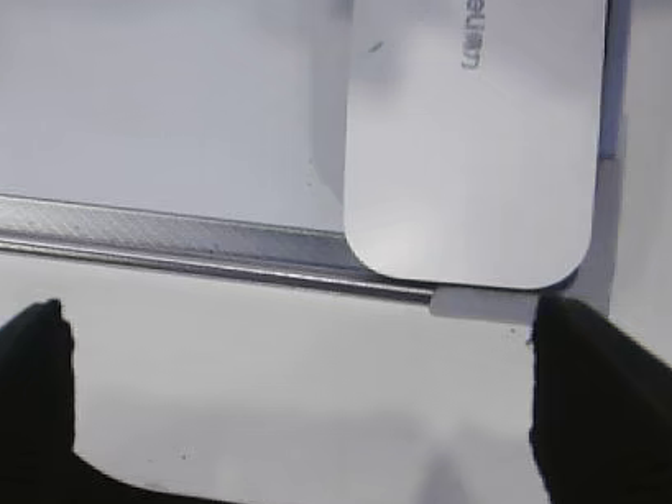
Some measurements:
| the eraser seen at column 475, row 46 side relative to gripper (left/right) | Right |
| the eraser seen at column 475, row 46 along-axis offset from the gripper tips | 4.0 inches |
